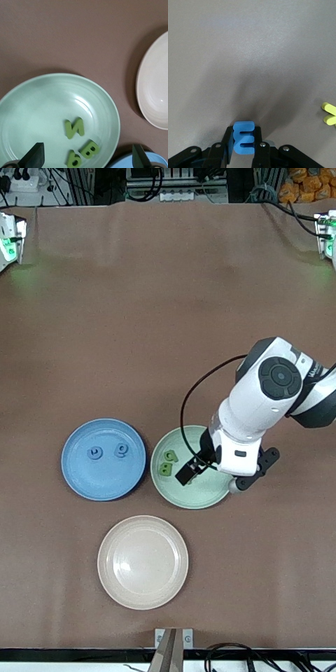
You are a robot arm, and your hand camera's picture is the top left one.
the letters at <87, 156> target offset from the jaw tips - 0.9 centimeters to the left, 5.8 centimeters down, 9.8 centimeters forward.
